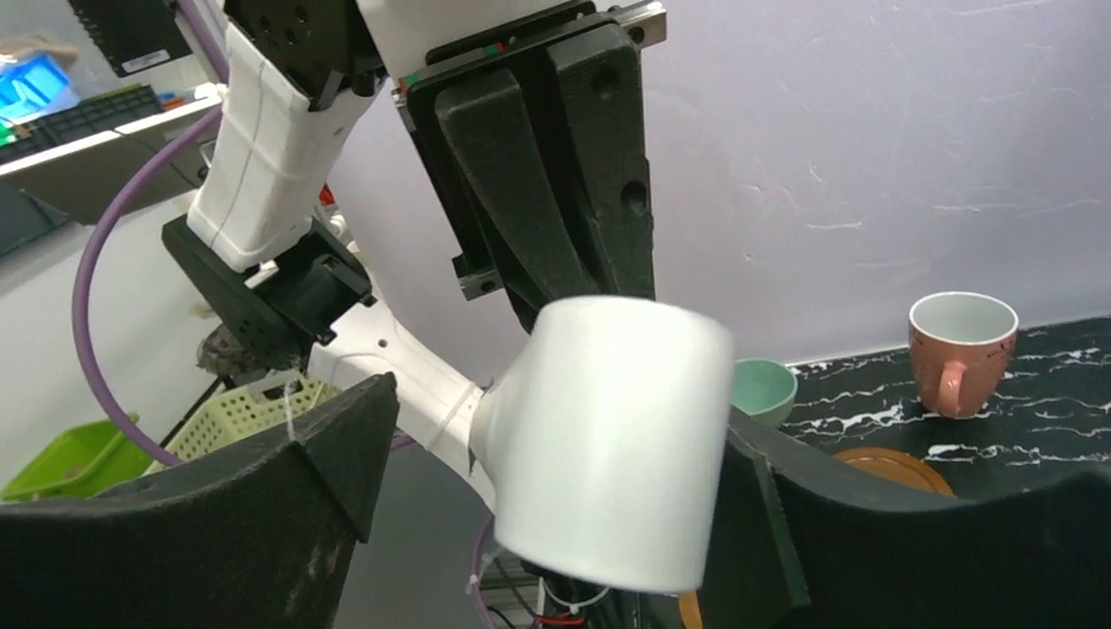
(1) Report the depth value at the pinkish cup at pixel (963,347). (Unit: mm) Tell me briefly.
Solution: It's 482 mm away.
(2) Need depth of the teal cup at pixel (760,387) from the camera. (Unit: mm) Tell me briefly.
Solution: It's 602 mm away.
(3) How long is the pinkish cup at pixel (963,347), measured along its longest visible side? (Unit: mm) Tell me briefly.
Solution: 120 mm.
